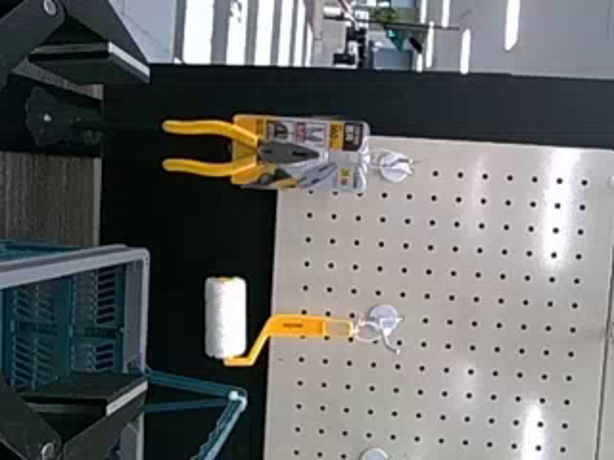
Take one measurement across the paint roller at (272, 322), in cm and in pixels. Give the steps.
Actual size ≈ 15.3 cm
Opposite edges: (206, 322), (352, 322)
Size in the image = 352 - 206 = 146 px
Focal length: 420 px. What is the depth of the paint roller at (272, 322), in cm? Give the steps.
Distance from the camera = focal length * actual size / size in the image = 420 * 15.3 / 146 = 44.0 cm
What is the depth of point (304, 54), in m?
2.62
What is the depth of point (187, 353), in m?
0.54
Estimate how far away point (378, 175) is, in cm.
48.8
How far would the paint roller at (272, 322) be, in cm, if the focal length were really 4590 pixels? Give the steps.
Distance from the camera = focal length * actual size / size in the image = 4590 * 15.3 / 146 = 481.0 cm
